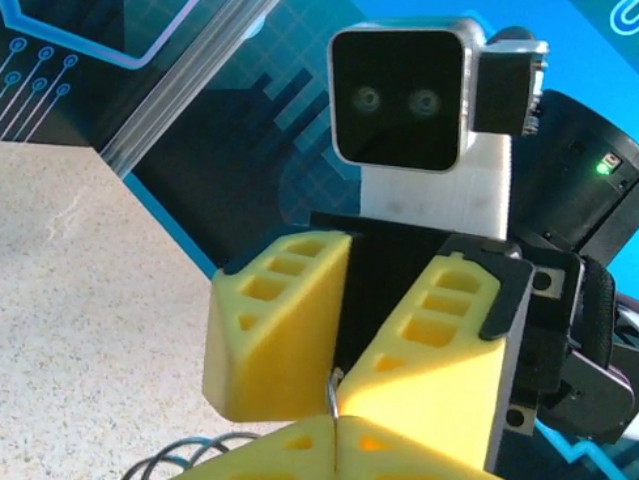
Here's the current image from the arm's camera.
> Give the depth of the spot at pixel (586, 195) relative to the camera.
The camera is 20.7 centimeters from the spot at pixel (586, 195).
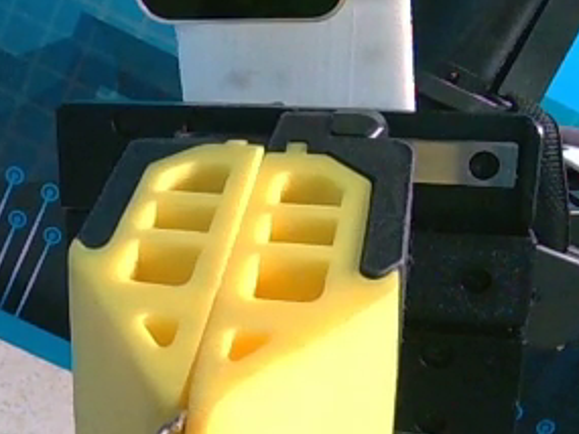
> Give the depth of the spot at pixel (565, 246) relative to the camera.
The camera is 25.6 centimeters from the spot at pixel (565, 246).
